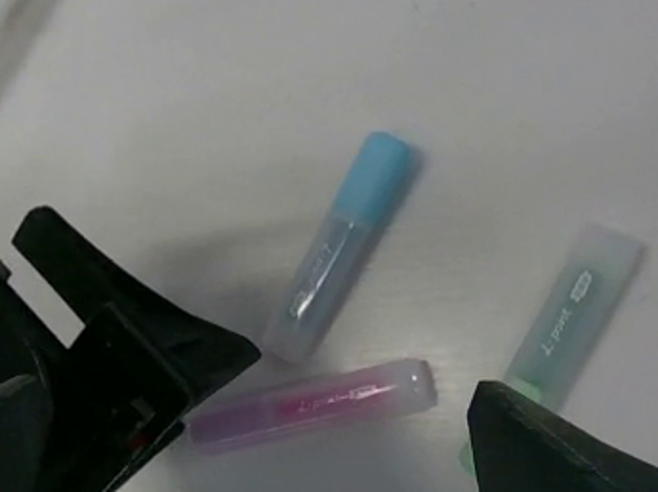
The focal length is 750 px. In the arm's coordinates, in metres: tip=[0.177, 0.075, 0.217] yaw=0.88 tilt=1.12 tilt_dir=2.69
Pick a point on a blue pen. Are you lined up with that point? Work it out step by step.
Blue pen: pixel (378, 174)
Where the gripper would land if lowered vertically: (475, 426)
Offset right in the image: about -0.034 m
Offset up in the image: about 0.115 m
Image right, in the arm's axes = (cos(yaw), sin(yaw)) = (cos(0.88), sin(0.88)) = (0.637, 0.771)
Image up, in the arm's axes = (-sin(yaw), cos(yaw)) = (-0.771, 0.637)
Move = offset right * image right + offset up * image up = -0.034 * (0.637, 0.771) + 0.115 * (-0.771, 0.637) = (-0.110, 0.047) m
Goal = tip + move = (0.177, 0.075) + (-0.110, 0.047) = (0.067, 0.122) m
Distance to move = sqrt((-0.110)^2 + 0.047^2) = 0.120 m
Lined up (within 0.02 m)? 0.120 >= 0.02, so no
